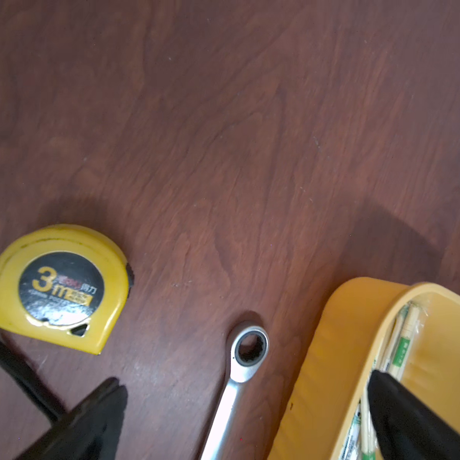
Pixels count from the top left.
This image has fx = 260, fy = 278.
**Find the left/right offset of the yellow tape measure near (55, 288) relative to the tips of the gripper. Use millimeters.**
left: 94 mm

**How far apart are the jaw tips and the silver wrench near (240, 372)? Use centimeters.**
10 cm

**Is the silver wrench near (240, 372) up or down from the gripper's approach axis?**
down

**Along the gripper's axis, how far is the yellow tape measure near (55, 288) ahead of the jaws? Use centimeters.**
4 cm

